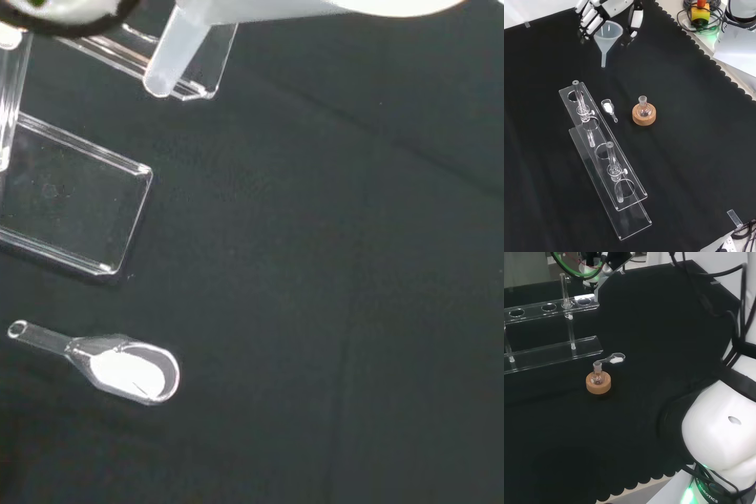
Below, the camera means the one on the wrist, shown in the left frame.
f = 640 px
(1) Tell me the distance between the camera and the scoop seen at 107,363.
Options: 719 mm | 229 mm | 129 mm | 405 mm
Solution: 405 mm
(2) Say which is nearer to the lens: the spot at pixel 240,319 or the spot at pixel 476,144.
Options: the spot at pixel 240,319 | the spot at pixel 476,144
Solution: the spot at pixel 240,319
(3) Has the spot at pixel 325,372 got more than 900 mm of space between it and the camera?
Options: Yes | No
Solution: No
